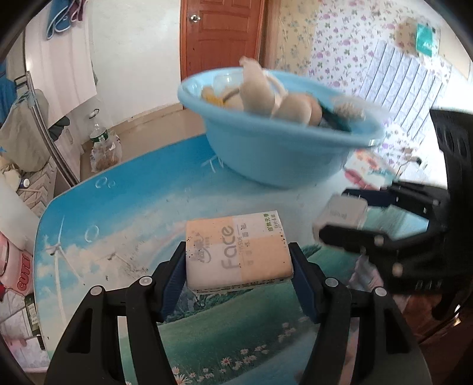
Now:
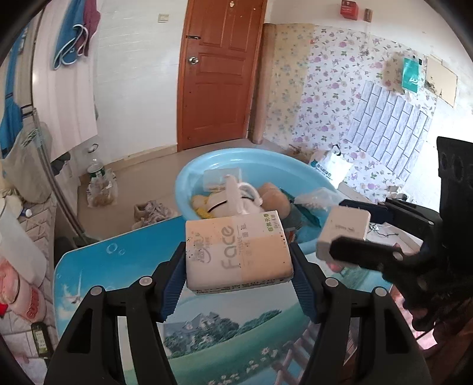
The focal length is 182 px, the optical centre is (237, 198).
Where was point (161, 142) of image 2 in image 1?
[164, 100]
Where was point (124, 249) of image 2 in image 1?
[115, 181]
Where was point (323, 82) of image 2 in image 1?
[334, 38]
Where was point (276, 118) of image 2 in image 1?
hidden
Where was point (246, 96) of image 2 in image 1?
[253, 52]
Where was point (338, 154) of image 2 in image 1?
hidden
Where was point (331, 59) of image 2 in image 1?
[341, 17]
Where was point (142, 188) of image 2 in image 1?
[147, 146]
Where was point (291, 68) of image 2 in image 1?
[299, 24]
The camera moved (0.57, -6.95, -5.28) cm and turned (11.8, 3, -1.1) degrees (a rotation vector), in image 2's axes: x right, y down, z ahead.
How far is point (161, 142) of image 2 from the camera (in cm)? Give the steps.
In image 1: (164, 100)
Lens distortion: too large to triangulate
Depth by eye ≈ 150.7 cm
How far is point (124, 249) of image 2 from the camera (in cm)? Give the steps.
In image 1: (115, 181)
Lens distortion: too large to triangulate
Depth by eye ≈ 24.4 cm
